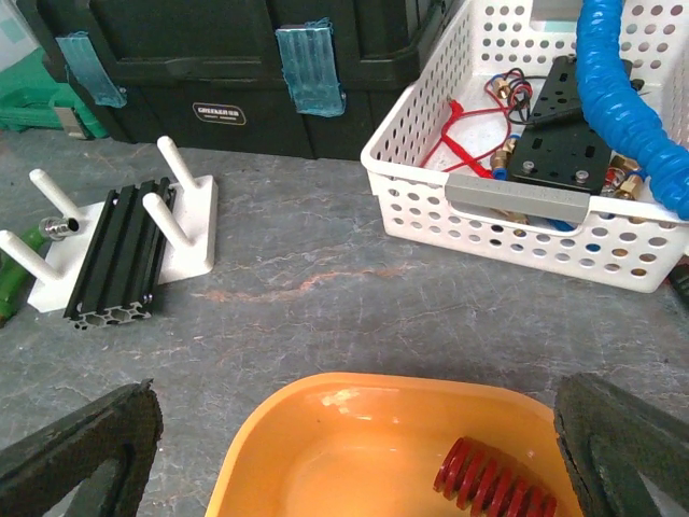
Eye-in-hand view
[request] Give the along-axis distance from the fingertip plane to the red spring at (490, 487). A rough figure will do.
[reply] 2 inches.
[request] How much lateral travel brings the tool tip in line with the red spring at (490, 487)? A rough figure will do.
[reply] 3 inches right.
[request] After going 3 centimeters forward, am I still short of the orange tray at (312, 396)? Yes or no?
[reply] Yes.
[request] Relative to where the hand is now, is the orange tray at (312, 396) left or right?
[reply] Left.
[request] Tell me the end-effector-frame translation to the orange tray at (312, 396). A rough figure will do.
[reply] 1 inch left, 3 inches down, 3 inches forward.
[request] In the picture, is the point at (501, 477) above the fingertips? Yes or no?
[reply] No.
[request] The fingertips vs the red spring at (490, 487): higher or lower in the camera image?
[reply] The fingertips are higher in the camera image.
